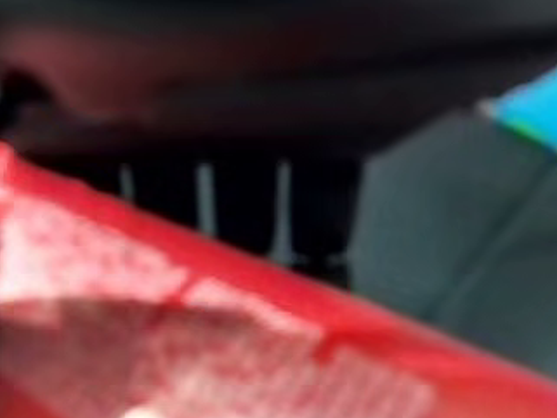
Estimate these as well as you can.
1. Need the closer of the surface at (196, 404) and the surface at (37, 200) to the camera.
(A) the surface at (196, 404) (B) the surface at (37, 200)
A
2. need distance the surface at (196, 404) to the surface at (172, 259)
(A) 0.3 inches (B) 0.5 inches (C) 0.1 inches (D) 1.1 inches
D
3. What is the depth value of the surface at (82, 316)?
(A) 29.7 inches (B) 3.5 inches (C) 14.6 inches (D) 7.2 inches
B
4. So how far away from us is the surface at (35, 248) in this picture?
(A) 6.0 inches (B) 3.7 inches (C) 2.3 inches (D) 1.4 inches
B
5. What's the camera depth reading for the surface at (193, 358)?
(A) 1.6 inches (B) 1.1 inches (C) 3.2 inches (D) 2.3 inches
C
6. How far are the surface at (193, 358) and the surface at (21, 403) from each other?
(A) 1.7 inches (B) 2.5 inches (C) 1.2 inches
C
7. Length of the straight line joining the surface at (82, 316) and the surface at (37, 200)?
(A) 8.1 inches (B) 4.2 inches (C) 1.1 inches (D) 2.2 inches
C
